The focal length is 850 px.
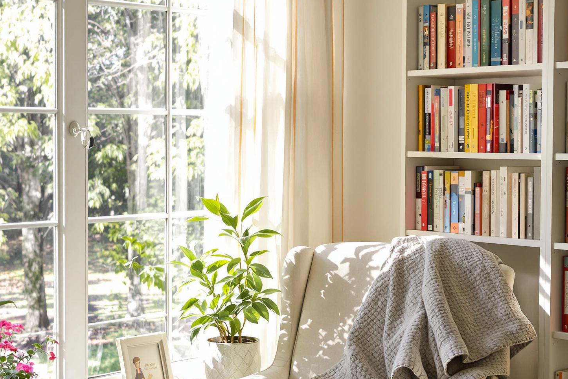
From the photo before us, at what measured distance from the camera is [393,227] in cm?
342

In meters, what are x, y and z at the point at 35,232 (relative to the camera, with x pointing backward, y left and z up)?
(-2.90, 0.85, -0.15)

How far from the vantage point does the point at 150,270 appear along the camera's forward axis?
3203 millimetres

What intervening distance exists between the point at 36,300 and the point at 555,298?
1.73 meters

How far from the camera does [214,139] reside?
3314 millimetres

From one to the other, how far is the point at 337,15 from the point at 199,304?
1272 mm

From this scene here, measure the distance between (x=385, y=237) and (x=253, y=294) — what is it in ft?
2.38

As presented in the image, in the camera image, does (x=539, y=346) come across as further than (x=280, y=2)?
No

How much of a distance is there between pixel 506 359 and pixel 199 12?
68.9 inches

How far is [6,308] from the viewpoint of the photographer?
112 inches

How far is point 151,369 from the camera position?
3082 millimetres

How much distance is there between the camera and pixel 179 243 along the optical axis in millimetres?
3292

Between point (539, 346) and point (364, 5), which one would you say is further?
point (364, 5)

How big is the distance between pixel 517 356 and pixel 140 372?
4.42 ft

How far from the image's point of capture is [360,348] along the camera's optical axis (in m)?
2.65

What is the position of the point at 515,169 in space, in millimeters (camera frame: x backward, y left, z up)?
(-2880, -785, 68)

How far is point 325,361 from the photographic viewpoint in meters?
2.76

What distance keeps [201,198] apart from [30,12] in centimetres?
87

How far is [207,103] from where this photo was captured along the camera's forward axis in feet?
11.0

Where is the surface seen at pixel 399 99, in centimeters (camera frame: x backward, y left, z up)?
(-336, -46, 35)
